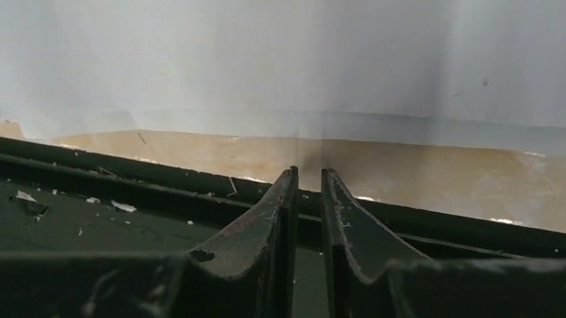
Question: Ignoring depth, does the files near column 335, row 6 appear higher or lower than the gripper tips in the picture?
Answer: higher

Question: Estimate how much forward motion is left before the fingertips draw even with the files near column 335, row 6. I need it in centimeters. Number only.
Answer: 2.5

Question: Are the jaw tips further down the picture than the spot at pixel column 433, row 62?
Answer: yes

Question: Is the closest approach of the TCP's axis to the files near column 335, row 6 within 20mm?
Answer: no

